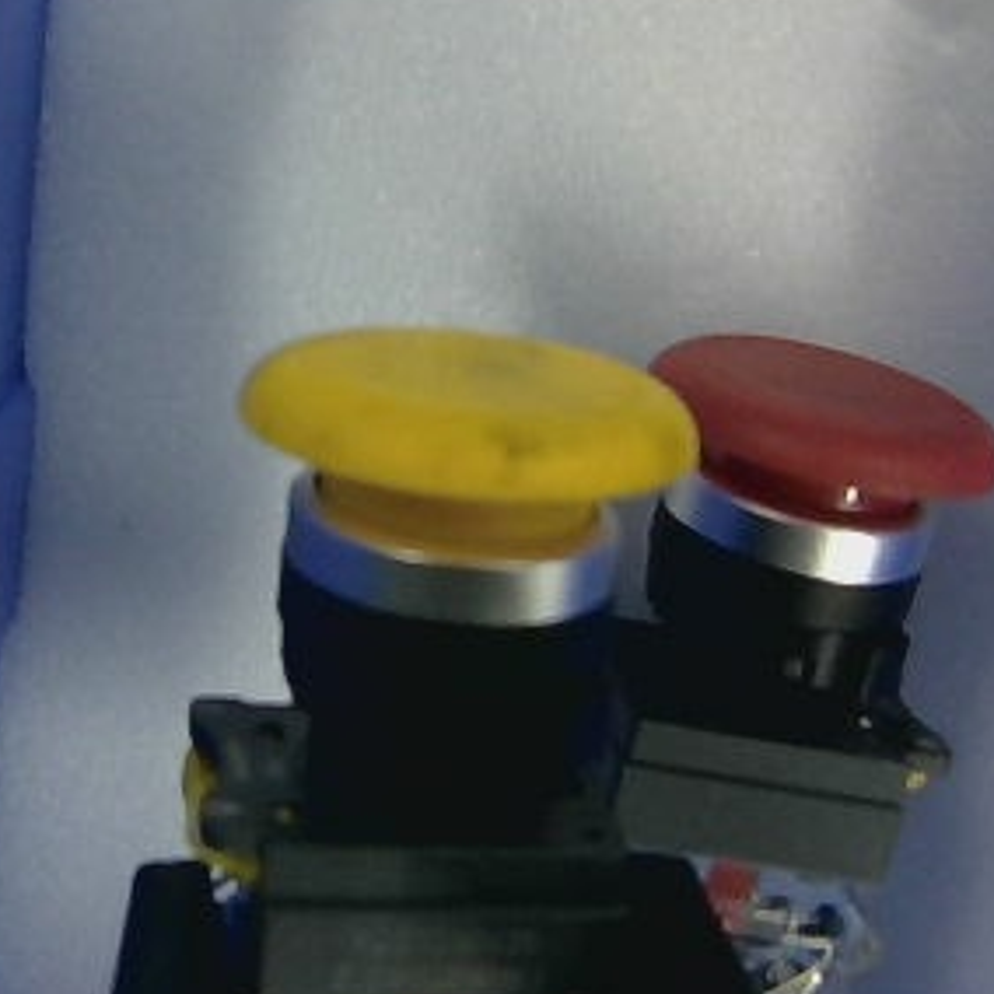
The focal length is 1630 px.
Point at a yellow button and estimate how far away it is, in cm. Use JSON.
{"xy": [404, 411], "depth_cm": 14.3}
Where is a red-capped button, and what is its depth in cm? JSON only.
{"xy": [824, 435], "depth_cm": 17.2}
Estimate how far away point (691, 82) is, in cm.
19.5
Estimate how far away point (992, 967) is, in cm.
22.0
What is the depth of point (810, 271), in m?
0.200
